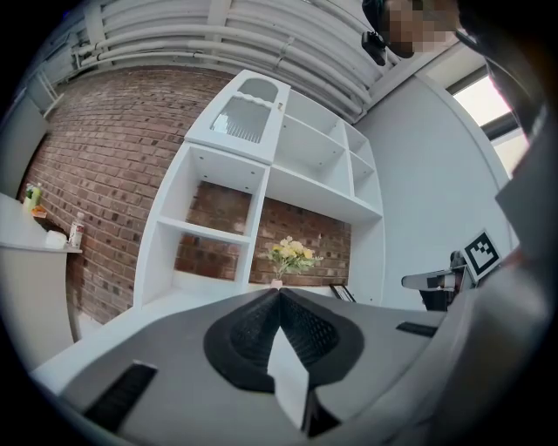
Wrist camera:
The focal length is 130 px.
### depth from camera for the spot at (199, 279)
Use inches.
17.9 in

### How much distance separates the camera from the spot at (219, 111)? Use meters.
0.366 m

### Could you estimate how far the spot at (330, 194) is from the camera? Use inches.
20.7 in

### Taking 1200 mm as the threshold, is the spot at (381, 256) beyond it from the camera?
no

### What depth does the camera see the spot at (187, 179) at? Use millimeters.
391 mm

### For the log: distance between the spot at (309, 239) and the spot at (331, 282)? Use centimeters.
34.1 cm

